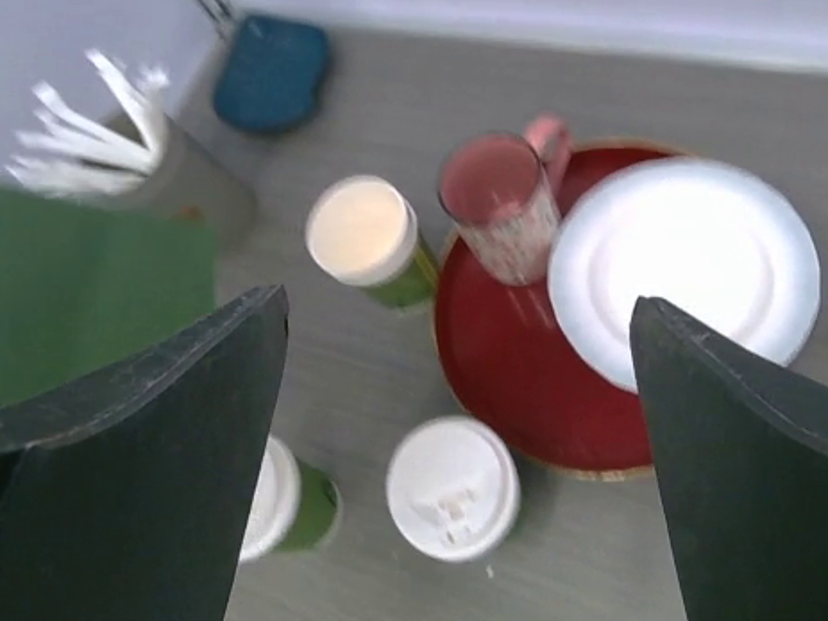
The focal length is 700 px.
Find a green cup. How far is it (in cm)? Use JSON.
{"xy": [365, 240], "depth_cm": 56.5}
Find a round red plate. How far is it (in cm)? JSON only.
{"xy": [515, 374], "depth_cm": 60.3}
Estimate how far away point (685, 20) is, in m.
0.716
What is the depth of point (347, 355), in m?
0.665
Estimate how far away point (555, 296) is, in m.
0.581
